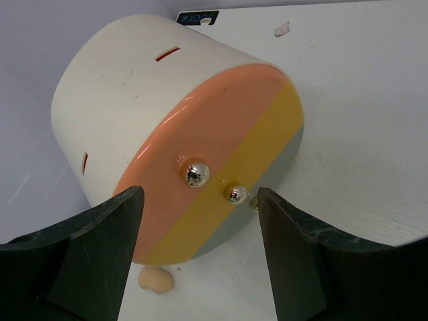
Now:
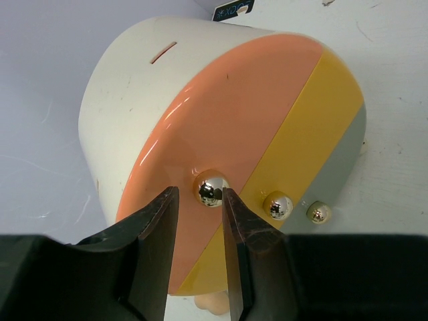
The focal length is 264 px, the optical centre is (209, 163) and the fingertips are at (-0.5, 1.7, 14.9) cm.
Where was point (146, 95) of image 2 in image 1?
[154, 85]
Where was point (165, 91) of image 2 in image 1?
[175, 89]
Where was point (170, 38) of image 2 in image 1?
[172, 42]
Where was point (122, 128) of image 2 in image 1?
[126, 109]
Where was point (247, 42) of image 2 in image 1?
[241, 65]
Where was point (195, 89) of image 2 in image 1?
[202, 93]
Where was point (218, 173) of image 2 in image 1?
[202, 161]
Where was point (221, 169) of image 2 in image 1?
[203, 158]
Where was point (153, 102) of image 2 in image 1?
[163, 95]
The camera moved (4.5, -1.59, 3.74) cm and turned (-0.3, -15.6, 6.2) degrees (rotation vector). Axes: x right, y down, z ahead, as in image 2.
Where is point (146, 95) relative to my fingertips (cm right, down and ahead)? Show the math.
Match in image 1: (154, 85)
Lens distortion: small
Corrected for the turn = (154, 85) rotated by (0.3, 15.6, -6.2) degrees = (219, 88)
Disparity in x = 219 - 146 = 73 px
Pixels from centre = 219 - 209 = 10 px
Depth = (focal length · move right - pixels from centre · move ahead) / disparity = (264 · 4.5 - 10 · 3.74) / 73 = (1188 - 37.4) / 73 = 1150.6 / 73 = 15.8 cm
Right of the camera = (x - centre x) · depth / focal length = (146 - 209) · 15.8 / 264 = -3.8 cm
Down from the camera = (y - centre y) · depth / focal length = (95 - 163) · 15.8 / 264 = -4.1 cm
From the fingertips = (right, down, depth) - fingertips = (-3.8, -4.1, 15.8) - (-0.5, 1.7, 14.9) = (-3.3, -5.8, 0.9) cm
Would closing now pinch that exact spot? no
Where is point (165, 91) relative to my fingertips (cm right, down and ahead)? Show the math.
Match in image 1: (175, 89)
Lens distortion: small
Corrected for the turn = (175, 89) rotated by (0.3, 15.6, -6.2) degrees = (239, 88)
Disparity in x = 239 - 165 = 74 px
Pixels from centre = 239 - 209 = 30 px
Depth = (focal length · move right - pixels from centre · move ahead) / disparity = (264 · 4.5 - 30 · 3.74) / 74 = (1188 - 112.2) / 74 = 1075.8 / 74 = 14.5 cm
Right of the camera = (x - centre x) · depth / focal length = (165 - 209) · 14.5 / 264 = -2.4 cm
Down from the camera = (y - centre y) · depth / focal length = (91 - 163) · 14.5 / 264 = -4.0 cm
From the fingertips = (right, down, depth) - fingertips = (-2.4, -4.0, 14.5) - (-0.5, 1.7, 14.9) = (-1.9, -5.7, -0.4) cm
Would closing now pinch that exact spot? no
